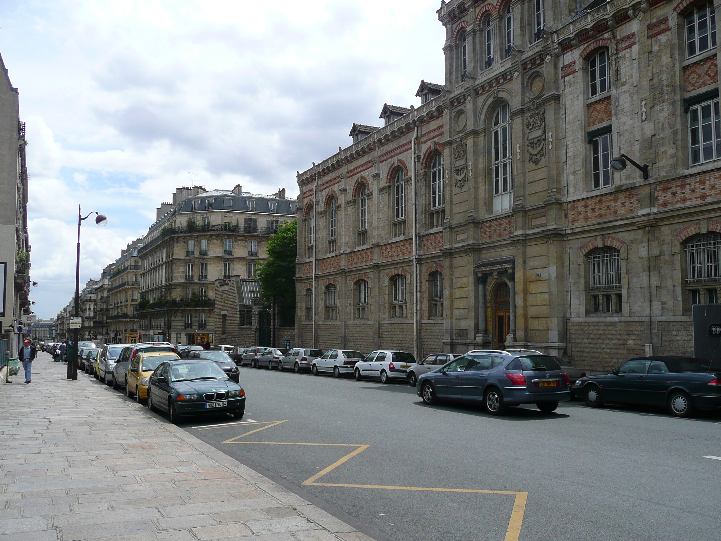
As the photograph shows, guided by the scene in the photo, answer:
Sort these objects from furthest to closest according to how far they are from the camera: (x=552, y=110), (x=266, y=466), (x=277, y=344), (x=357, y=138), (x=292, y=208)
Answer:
(x=292, y=208), (x=277, y=344), (x=357, y=138), (x=552, y=110), (x=266, y=466)

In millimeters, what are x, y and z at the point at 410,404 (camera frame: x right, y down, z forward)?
(1397, 3721, 16845)

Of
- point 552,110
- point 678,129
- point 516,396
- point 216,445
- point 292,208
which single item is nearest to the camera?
point 216,445

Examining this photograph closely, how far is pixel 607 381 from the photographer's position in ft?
51.9

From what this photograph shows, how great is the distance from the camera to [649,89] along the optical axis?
65.7ft

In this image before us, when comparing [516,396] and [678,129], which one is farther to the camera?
[678,129]

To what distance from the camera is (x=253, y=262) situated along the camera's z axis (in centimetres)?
7437

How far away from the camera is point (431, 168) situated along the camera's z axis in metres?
31.5

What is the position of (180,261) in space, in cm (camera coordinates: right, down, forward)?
(-2217, -110, 7430)

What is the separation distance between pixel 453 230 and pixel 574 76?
8706 millimetres

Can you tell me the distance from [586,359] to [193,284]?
5917 cm

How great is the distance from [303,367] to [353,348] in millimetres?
4485

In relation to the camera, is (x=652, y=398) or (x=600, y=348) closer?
(x=652, y=398)

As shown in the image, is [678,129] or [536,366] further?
[678,129]

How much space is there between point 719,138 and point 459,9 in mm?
15277

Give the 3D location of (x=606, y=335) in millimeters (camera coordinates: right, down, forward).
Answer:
(8549, 2261, 21053)

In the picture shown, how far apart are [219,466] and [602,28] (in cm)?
2061

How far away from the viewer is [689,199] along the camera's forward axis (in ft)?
60.8

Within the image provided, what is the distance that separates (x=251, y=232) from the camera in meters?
74.6

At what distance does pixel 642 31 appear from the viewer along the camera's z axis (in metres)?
20.4

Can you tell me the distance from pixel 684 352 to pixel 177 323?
6449 cm

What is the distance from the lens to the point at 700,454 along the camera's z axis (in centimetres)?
910

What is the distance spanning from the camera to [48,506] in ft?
20.8
